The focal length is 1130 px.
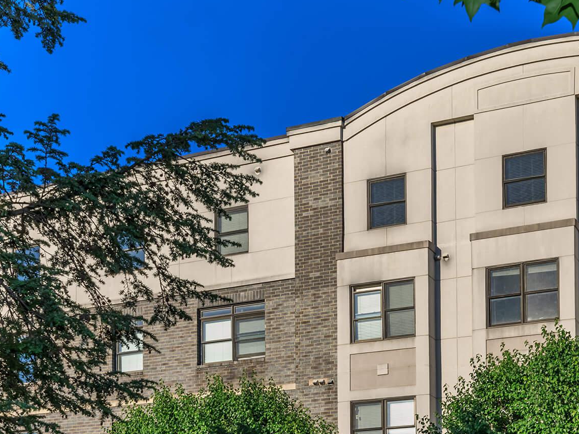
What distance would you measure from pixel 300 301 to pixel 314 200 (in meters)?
2.88

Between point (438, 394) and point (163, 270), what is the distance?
46.4 feet

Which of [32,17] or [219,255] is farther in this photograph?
[219,255]

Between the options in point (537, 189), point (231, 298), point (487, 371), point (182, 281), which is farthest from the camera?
point (231, 298)

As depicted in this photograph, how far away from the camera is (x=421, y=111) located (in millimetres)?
30502

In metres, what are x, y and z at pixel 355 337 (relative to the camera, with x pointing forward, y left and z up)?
(30.21, -1.78, -3.24)

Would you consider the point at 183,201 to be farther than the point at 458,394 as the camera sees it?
No

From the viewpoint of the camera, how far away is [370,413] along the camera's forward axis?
97.0ft

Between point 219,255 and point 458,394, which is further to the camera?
point 458,394

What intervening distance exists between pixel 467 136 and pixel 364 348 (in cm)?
628

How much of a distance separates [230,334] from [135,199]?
1894 centimetres

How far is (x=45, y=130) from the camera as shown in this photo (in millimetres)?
13666

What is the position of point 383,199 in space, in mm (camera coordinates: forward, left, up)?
(30795, -2579, 485)

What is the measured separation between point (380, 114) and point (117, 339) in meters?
17.5

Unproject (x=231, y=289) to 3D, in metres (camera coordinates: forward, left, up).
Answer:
(33.10, 1.69, -2.11)

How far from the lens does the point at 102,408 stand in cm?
1422

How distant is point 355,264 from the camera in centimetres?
3035

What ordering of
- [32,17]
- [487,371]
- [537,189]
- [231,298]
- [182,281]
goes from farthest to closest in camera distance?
1. [231,298]
2. [537,189]
3. [487,371]
4. [182,281]
5. [32,17]

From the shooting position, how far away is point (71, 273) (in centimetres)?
1426

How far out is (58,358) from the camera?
44.9 ft

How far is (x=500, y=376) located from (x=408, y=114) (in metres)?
9.68

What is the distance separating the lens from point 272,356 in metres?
31.9

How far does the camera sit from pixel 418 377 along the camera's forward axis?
28.7 m
